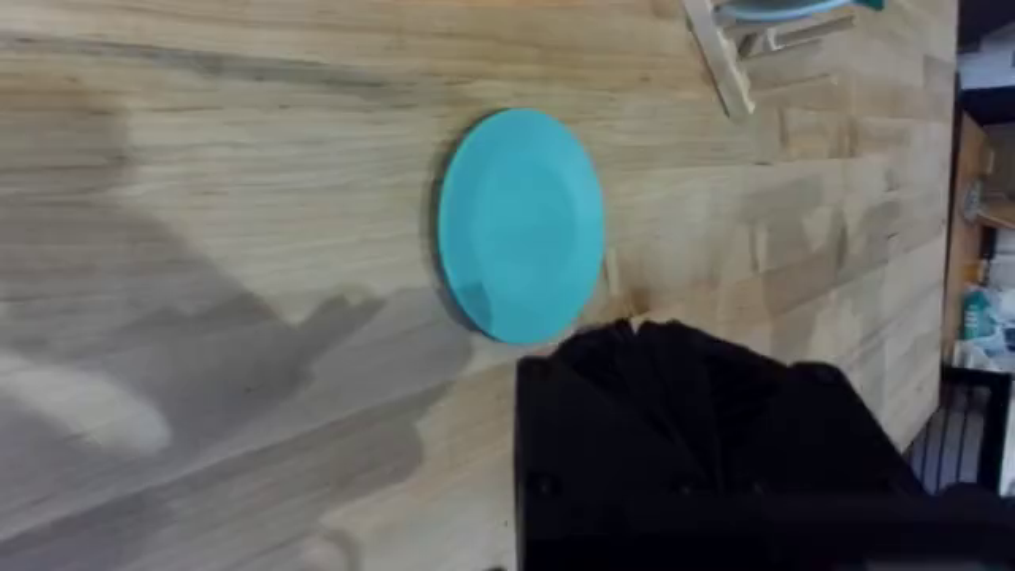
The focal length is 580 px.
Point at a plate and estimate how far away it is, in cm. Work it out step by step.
Location: (522, 226)
Edge pixels: (517, 108), (517, 344)
Size in pixels = 344 - 108 = 236 px
Actual size: about 11.5 cm
Depth = focal length * actual size / size in pixels = 580 * 11.5 / 236 = 28.3 cm
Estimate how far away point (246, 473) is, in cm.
20.7
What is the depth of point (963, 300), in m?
1.943
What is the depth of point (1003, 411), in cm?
137.4
